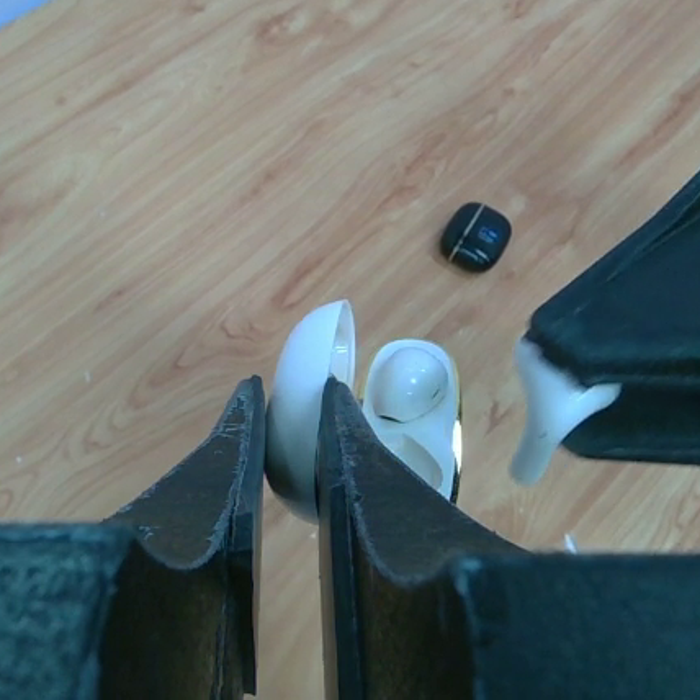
**Does a 3 centimeters opening suffice to grasp the white earbud seen at column 412, row 385 across its width? True or false?**
True.

**Could you estimate how far the white earbud seen at column 412, row 385 is from the camera? (in cm) Number only.**
15.5

